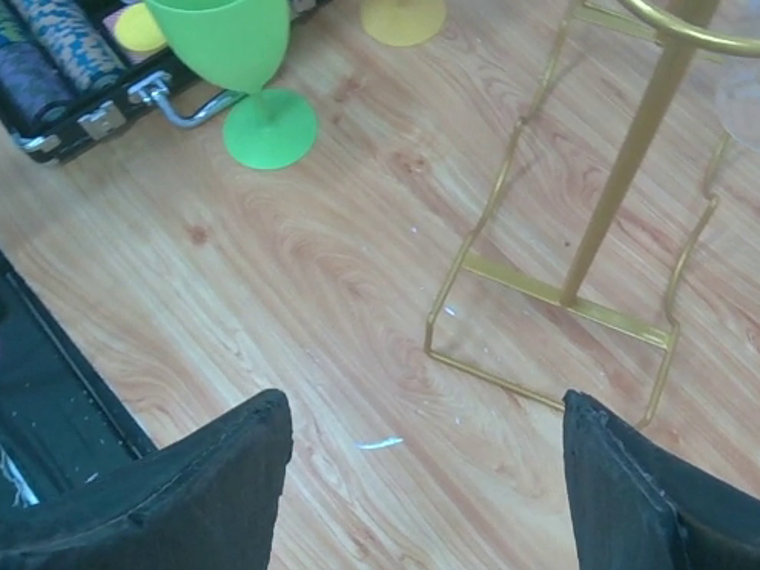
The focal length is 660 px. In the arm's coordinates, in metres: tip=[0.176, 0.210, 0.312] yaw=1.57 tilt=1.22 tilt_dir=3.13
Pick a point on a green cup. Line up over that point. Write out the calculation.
Green cup: pixel (212, 17)
Where the gripper would land: (430, 506)
Offset right in the picture ≈ -0.121 m
Offset up in the picture ≈ 0.246 m
Picture right, in the arm's axes = (cos(yaw), sin(yaw)) = (cos(1.57), sin(1.57)) = (0.001, 1.000)
Picture up, in the arm's axes = (-sin(yaw), cos(yaw)) = (-1.000, 0.001)
Move = offset right * picture right + offset up * picture up = -0.121 * (0.001, 1.000) + 0.246 * (-1.000, 0.001) = (-0.246, -0.121) m
New position = tip + move = (0.176, 0.210) + (-0.246, -0.121) = (-0.070, 0.089) m
Length of the move = sqrt((-0.246)^2 + (-0.121)^2) = 0.274 m
Lined up already (within 0.02 m)? 0.274 >= 0.02, so no
